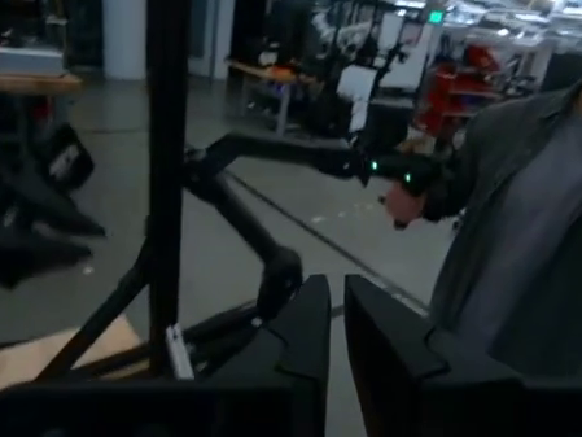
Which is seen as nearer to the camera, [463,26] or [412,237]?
[412,237]

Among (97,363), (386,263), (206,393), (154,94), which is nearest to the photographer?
(206,393)

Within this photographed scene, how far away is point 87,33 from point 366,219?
4017 millimetres

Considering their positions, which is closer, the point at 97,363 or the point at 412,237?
the point at 97,363

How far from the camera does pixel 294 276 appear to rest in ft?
2.48

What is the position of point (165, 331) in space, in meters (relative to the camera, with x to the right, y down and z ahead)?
(-0.193, 0.174, 0.647)

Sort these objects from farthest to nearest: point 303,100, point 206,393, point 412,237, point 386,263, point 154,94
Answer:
point 303,100, point 412,237, point 386,263, point 154,94, point 206,393

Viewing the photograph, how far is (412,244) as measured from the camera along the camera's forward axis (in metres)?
3.34

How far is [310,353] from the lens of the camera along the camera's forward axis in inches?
2.54

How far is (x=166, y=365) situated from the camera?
665 mm

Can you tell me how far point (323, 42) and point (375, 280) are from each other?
339.1cm

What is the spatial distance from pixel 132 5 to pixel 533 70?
4999mm

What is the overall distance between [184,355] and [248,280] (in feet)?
6.51

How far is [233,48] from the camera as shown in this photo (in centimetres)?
564.7

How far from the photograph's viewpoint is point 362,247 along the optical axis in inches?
124.57

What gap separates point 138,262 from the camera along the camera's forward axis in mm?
606

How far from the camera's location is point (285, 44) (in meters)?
5.08

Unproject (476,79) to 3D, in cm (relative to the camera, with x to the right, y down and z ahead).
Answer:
(238.7, -178.2, 533.7)

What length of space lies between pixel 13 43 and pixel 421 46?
174.78 inches

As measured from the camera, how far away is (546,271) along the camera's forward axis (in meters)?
0.74

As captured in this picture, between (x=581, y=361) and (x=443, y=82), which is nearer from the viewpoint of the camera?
(x=581, y=361)

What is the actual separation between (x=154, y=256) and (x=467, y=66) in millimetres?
5652

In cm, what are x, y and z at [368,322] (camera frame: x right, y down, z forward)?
(1.5, 2.0, 8.1)
